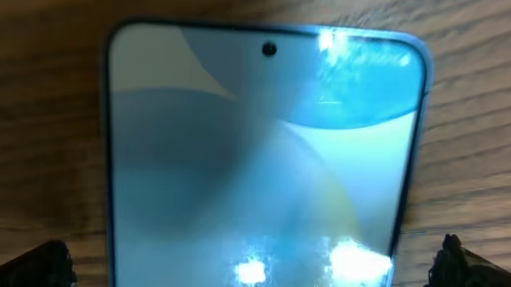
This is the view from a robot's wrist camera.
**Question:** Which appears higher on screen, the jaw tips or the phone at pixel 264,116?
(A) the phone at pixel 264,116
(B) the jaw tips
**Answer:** (A) the phone at pixel 264,116

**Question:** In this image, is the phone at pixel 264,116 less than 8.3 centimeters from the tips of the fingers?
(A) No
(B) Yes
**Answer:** (B) Yes

